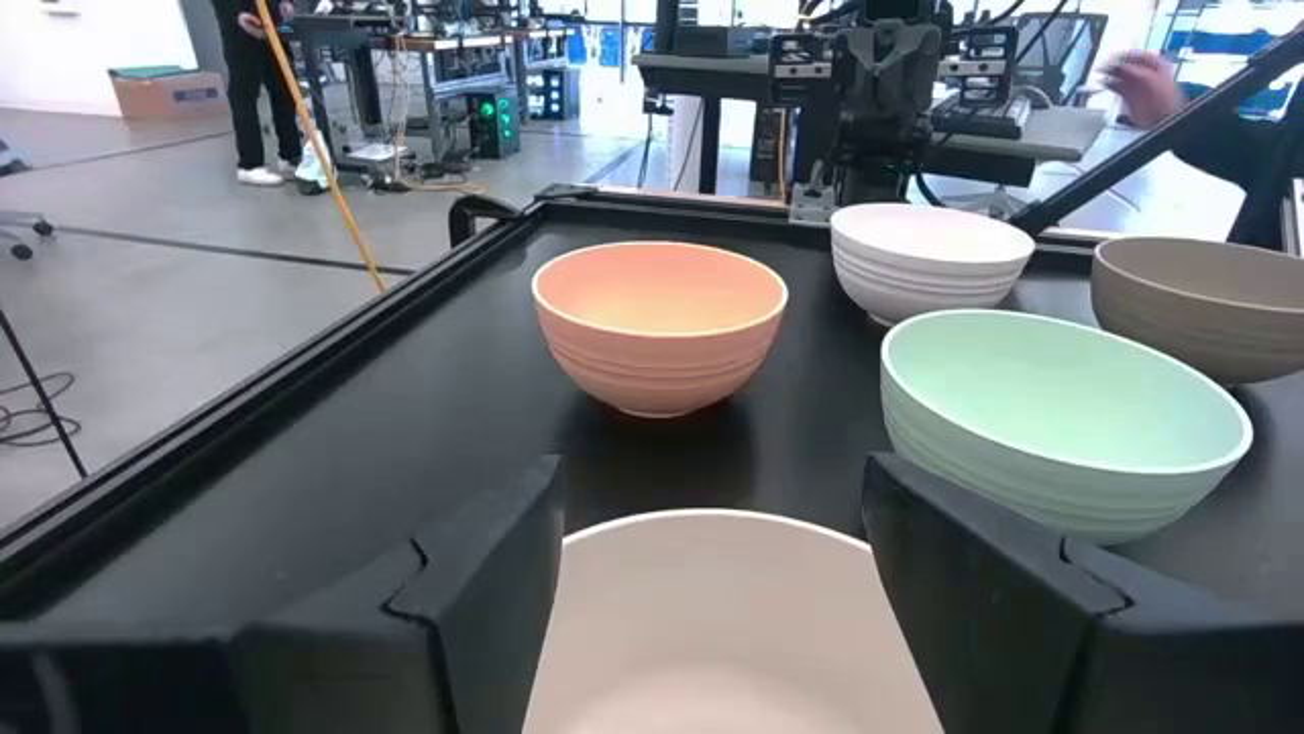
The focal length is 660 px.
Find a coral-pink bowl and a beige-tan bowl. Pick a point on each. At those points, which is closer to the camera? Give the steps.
Coral-pink bowl: pixel (659, 308), depth ≈ 44.9 cm
Beige-tan bowl: pixel (1192, 296), depth ≈ 39.2 cm
Comparison: 39.2 < 44.9
Answer: beige-tan bowl
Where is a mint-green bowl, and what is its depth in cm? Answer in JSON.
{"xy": [1044, 410], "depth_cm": 35.1}
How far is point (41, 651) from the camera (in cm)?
3.5
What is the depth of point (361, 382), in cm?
43.3
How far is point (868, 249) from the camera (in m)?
0.468
